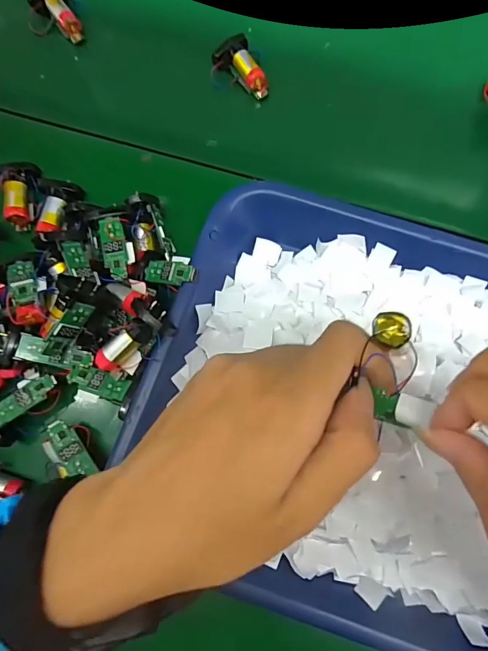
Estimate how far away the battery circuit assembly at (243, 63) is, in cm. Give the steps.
Opposite edges: (228, 38), (261, 101)
True size ~ 5.9 cm
Apparent size = sqrt((261 - 228)**2 + (101 - 38)**2) = 71 px
Focal length ~ 400 px
Depth = focal length * true size / apparent size = 400 * 5.9 / 71 = 33.2 cm
